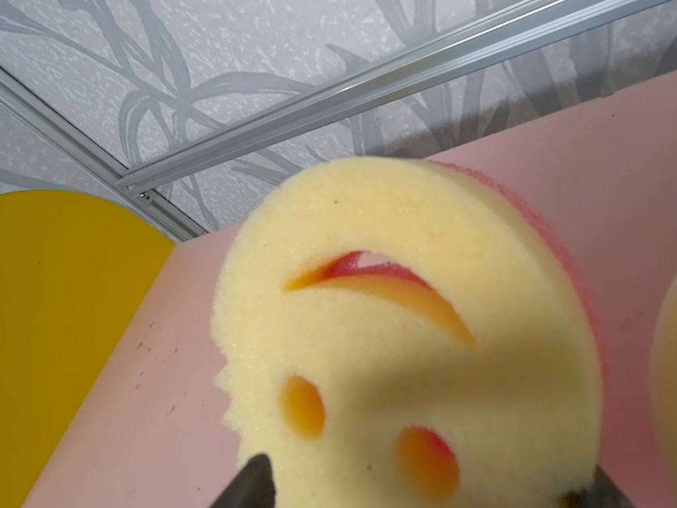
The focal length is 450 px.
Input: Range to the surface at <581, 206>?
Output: 172 mm.
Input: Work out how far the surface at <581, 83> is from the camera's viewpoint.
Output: Around 373 mm.
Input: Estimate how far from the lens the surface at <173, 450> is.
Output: Roughly 260 mm.
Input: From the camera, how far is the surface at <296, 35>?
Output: Roughly 463 mm from the viewpoint.
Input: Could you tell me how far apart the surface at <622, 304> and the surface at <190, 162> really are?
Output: Just about 639 mm.
